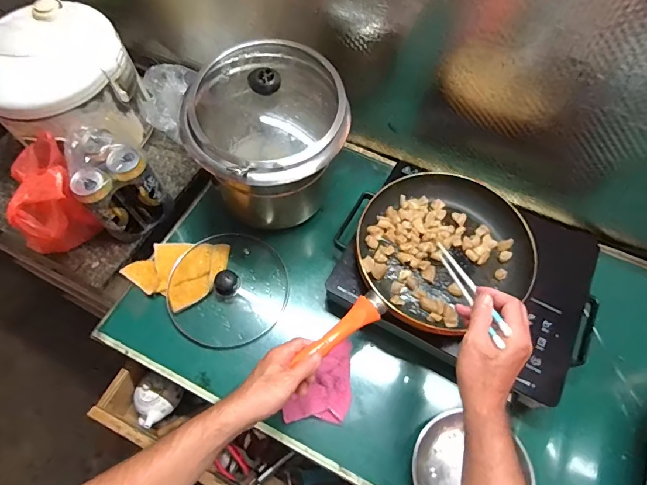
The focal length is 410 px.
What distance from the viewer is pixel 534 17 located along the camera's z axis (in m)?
0.550

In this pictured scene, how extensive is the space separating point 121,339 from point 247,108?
0.461 meters

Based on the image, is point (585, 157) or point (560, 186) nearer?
point (585, 157)

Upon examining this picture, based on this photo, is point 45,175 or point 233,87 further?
point 233,87

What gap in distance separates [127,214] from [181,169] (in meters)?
0.176

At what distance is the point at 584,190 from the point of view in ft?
2.511

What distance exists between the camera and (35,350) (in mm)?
1590

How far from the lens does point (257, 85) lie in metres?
0.599

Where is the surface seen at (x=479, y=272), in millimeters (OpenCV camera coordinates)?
(262, 50, 687)

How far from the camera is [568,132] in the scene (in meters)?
0.669

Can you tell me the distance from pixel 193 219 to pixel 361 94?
450 mm

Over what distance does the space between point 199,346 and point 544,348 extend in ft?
1.834

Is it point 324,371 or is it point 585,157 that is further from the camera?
point 585,157

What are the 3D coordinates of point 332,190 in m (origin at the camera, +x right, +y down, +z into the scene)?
(0.019, -0.106, 0.840)

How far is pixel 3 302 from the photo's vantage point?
61.55 inches

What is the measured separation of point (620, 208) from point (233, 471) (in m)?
0.871

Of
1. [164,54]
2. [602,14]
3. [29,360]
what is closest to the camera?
[602,14]

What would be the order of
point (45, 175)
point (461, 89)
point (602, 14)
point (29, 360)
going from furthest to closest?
1. point (29, 360)
2. point (461, 89)
3. point (45, 175)
4. point (602, 14)

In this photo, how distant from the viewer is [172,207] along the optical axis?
82.9 centimetres

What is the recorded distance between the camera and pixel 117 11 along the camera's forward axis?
104.9cm

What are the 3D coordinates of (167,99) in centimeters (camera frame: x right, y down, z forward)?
(-34.8, -32.1, 91.3)

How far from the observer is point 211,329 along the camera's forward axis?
0.704 metres

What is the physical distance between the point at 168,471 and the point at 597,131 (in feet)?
2.479
